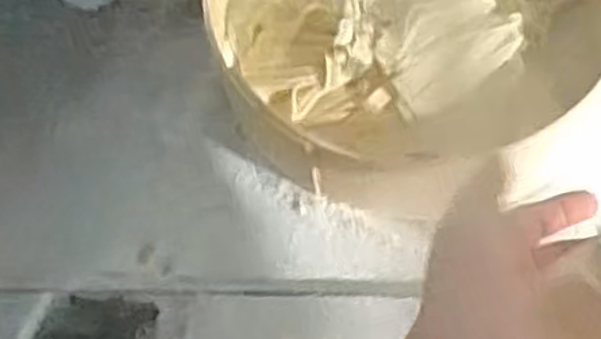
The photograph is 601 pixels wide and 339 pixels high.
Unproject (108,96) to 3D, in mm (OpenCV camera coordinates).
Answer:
(-134, -52, 677)

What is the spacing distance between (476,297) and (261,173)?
27.7 centimetres

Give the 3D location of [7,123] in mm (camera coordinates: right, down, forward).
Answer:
(-198, -32, 668)

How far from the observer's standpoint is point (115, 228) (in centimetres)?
62.4

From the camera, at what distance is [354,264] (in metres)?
0.595

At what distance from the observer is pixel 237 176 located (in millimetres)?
636

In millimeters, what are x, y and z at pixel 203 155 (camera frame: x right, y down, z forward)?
(-66, -9, 653)

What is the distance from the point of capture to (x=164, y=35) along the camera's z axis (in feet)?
2.292

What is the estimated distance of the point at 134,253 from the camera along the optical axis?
61.3 cm

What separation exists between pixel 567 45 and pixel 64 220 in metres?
0.368

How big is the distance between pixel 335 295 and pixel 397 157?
113 millimetres

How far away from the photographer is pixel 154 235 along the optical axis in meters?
0.622

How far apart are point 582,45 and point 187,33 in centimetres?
29.3

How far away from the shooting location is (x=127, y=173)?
25.44 inches

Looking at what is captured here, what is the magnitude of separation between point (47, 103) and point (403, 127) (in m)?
0.253

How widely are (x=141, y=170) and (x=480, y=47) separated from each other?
248 mm

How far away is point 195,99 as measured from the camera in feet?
2.211

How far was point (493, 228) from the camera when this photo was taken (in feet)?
1.304
